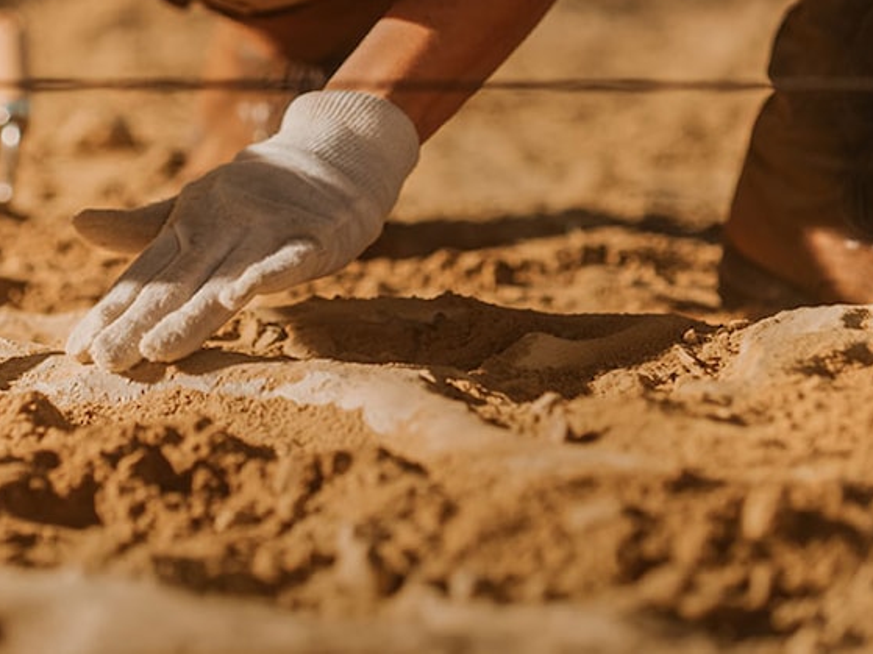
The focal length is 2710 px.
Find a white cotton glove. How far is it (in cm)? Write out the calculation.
Pixel: (249, 227)
Edge pixels: (66, 348), (408, 119)
Size in the image = √((408 - 66)² + (348 - 119)²) = 412 px
True size ≈ 21.4 cm
Distance from the camera = focal length · true size / size in the image = 2710 · 21.4 / 412 = 140.8 cm
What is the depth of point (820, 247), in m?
1.584
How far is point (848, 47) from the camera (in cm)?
158.2
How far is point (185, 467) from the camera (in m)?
1.278
